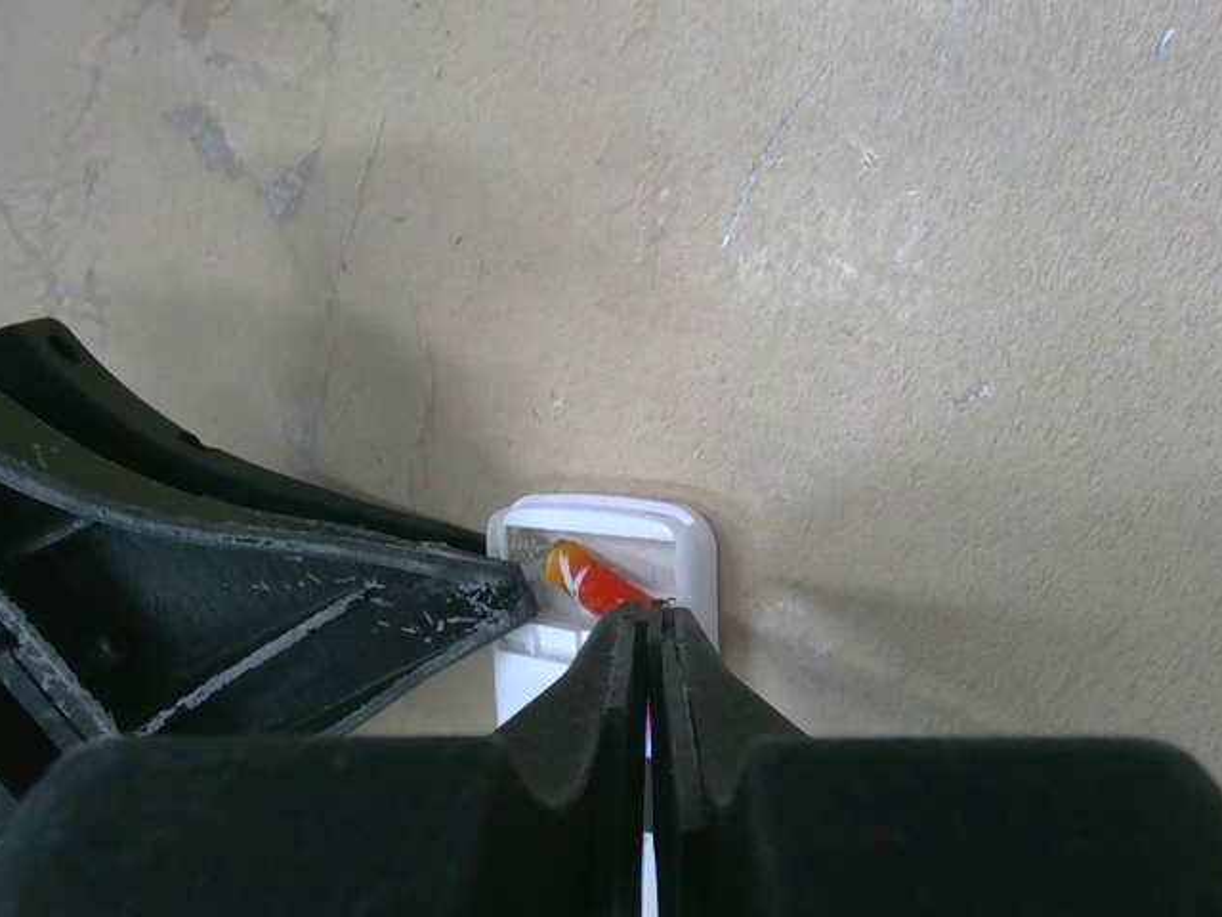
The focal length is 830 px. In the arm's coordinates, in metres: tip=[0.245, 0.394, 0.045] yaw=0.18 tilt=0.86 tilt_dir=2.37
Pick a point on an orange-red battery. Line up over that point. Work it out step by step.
Orange-red battery: pixel (581, 574)
Spot straight below the gripper: (728, 580)
Offset right in the picture ≈ -0.028 m
Offset up in the picture ≈ 0.000 m
Picture right, in the arm's axes = (cos(yaw), sin(yaw)) = (cos(0.18), sin(0.18)) = (0.984, 0.179)
Picture up, in the arm's axes = (-sin(yaw), cos(yaw)) = (-0.179, 0.984)
Move = offset right × picture right + offset up × picture up = -0.028 × (0.984, 0.179) + 0.000 × (-0.179, 0.984) = (-0.028, -0.005) m
Target = tip + move = (0.245, 0.394) + (-0.028, -0.005) = (0.217, 0.389) m
Distance to move = √((-0.028)² + (-0.005)²) = 0.028 m
Lined up already (within 0.02 m)? 0.028 ≥ 0.02, so no
